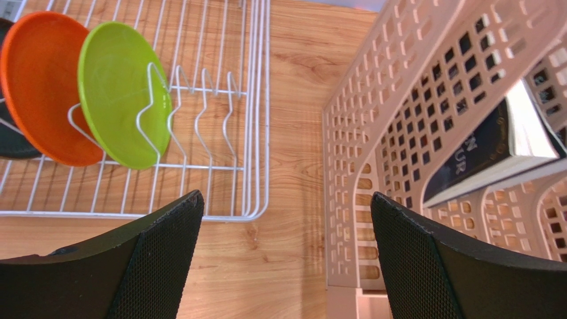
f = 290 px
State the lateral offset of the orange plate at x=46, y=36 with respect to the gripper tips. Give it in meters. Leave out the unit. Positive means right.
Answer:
-0.225
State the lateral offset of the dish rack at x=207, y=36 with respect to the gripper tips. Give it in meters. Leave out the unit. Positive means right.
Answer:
-0.128
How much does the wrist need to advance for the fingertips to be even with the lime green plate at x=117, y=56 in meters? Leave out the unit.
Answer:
0.177
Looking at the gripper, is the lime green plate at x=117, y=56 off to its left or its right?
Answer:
left
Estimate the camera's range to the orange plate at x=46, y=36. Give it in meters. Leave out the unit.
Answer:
0.264
